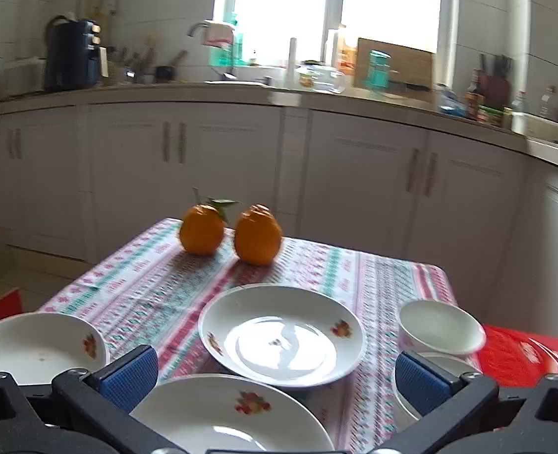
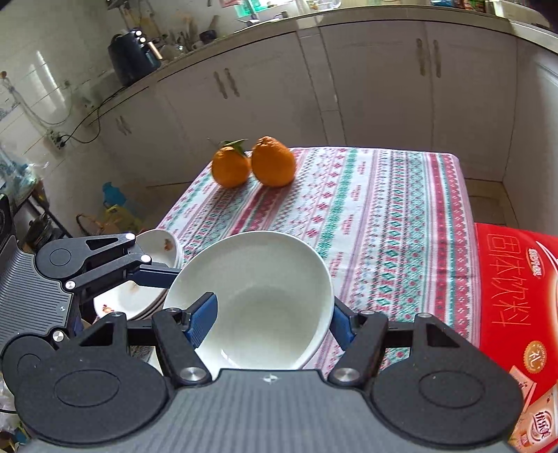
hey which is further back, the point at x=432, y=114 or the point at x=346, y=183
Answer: The farther one is the point at x=432, y=114.
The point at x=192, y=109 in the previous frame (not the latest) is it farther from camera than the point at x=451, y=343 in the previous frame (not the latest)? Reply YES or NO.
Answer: YES
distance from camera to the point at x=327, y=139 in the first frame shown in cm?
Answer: It's roughly 116 cm from the lens.
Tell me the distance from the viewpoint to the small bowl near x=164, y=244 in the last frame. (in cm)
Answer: The camera is 41 cm from the small bowl near x=164, y=244 in the last frame.
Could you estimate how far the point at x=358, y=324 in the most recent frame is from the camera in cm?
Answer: Maybe 10 cm.
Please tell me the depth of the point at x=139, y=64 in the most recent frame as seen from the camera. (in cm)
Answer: Roughly 102 cm.
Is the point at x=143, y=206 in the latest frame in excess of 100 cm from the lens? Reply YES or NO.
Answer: YES
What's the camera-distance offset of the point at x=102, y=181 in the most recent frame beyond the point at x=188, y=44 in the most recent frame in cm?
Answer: Just about 42 cm.
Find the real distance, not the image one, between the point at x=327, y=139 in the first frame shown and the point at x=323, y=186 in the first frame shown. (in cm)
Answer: 16 cm or so.
